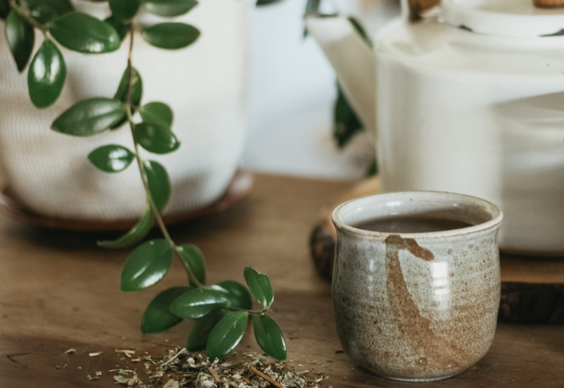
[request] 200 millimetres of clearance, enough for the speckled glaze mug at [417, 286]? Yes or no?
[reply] Yes
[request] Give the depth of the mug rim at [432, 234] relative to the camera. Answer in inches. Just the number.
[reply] 15.9
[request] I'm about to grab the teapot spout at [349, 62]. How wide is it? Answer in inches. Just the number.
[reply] 1.0
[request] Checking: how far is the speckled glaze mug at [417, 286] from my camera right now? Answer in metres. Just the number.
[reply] 0.407
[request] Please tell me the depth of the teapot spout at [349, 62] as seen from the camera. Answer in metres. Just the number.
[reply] 0.583
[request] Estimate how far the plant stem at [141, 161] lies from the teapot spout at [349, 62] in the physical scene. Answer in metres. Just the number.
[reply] 0.155
